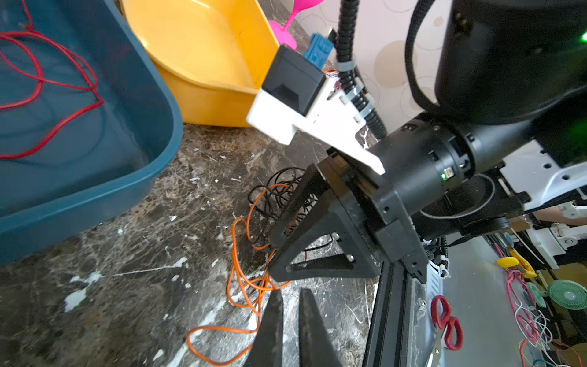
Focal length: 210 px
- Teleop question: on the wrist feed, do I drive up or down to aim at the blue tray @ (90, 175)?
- Go up.
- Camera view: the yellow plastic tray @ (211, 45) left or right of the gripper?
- Confirmed: left.
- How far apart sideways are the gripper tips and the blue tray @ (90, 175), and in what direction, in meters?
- For the blue tray @ (90, 175): 0.141 m to the left.
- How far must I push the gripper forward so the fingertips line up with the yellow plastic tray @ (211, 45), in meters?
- The yellow plastic tray @ (211, 45) is 0.274 m ahead.
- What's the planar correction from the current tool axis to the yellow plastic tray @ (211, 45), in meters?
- In the gripper's frame, pointing the fingers straight at the yellow plastic tray @ (211, 45) calls for a shift of 0.106 m to the left and 0.120 m up.
